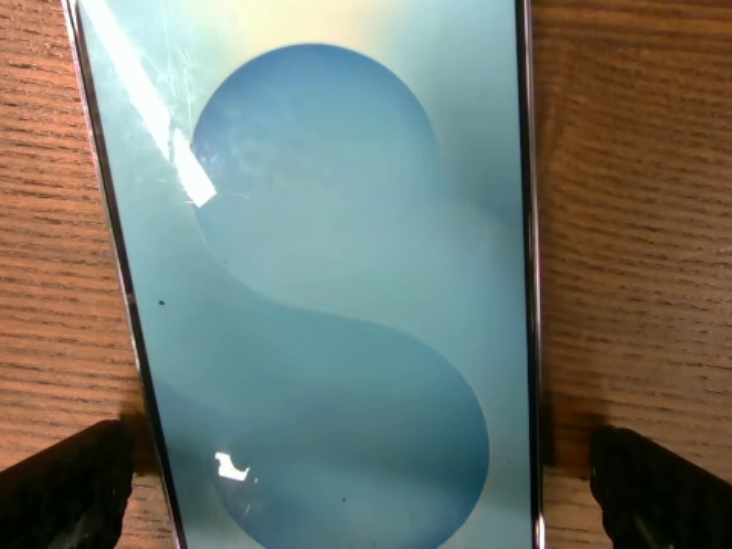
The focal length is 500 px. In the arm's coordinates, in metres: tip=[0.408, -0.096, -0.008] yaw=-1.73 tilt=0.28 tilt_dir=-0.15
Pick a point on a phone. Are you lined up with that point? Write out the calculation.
Phone: at (324, 261)
Spot straight below the gripper: (366, 451)
Offset right in the picture ≈ -0.008 m
Offset up in the picture ≈ 0.037 m
Picture right, in the arm's axes = (cos(yaw), sin(yaw)) = (cos(-1.73), sin(-1.73)) = (-0.159, -0.987)
Picture up, in the arm's axes = (-sin(yaw), cos(yaw)) = (0.987, -0.159)
Move = offset right × picture right + offset up × picture up = -0.008 × (-0.159, -0.987) + 0.037 × (0.987, -0.159) = (0.038, 0.002) m
Goal = tip + move = (0.408, -0.096) + (0.038, 0.002) = (0.446, -0.094) m
Distance to move = √(0.038² + 0.002²) = 0.038 m
Lined up (within 0.02 m)? 0.038 ≥ 0.02, so no
